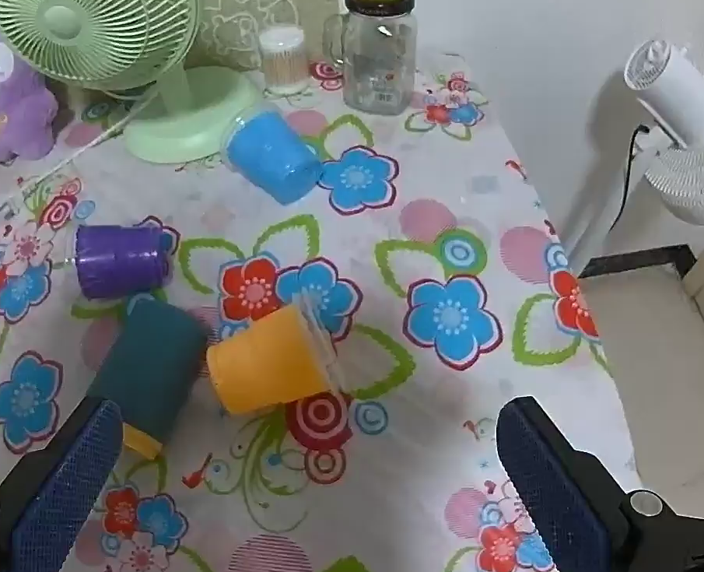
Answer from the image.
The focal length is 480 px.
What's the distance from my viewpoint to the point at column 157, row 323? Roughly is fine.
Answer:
About 33 centimetres from the camera.
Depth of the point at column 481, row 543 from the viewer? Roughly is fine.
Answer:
I'd estimate 29 centimetres.
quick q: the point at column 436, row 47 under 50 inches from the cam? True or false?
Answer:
true
